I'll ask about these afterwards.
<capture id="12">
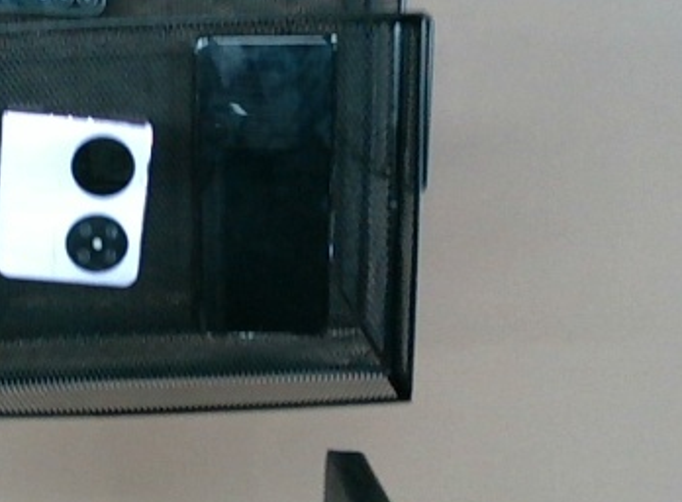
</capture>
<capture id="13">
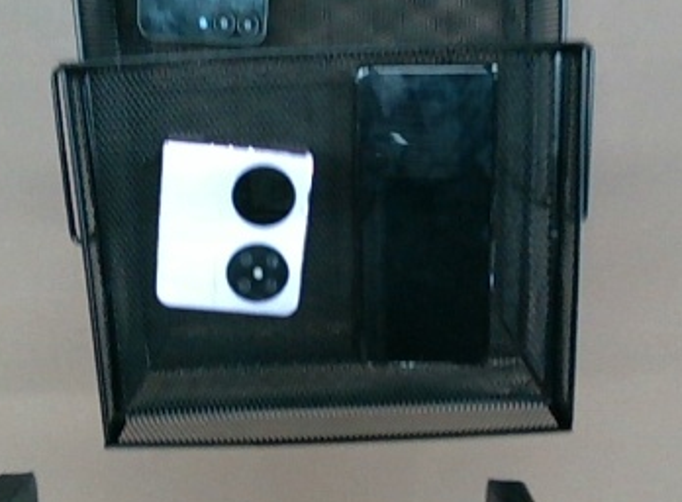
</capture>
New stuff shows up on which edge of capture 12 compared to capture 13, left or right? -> right
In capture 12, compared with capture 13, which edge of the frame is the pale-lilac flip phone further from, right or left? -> right
